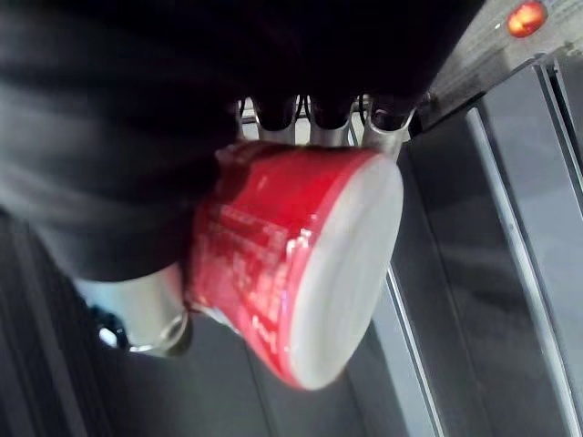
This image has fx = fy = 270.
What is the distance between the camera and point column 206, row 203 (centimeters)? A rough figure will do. Approx. 8 cm.
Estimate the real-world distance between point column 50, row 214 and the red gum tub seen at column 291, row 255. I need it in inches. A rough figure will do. Approx. 2 in.
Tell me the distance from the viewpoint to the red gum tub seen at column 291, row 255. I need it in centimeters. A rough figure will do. Approx. 6 cm.
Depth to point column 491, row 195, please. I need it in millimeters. Approx. 554 mm.
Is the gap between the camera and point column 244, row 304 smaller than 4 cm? No.
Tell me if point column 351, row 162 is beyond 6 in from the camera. No.
